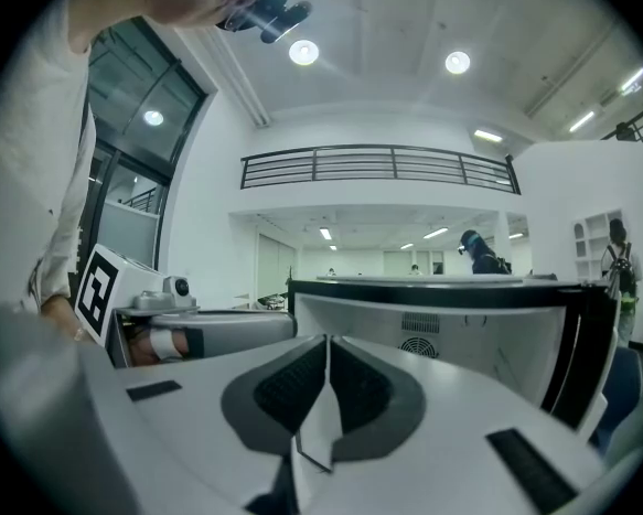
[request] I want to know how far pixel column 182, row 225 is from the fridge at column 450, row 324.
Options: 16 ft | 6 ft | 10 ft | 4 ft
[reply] 10 ft
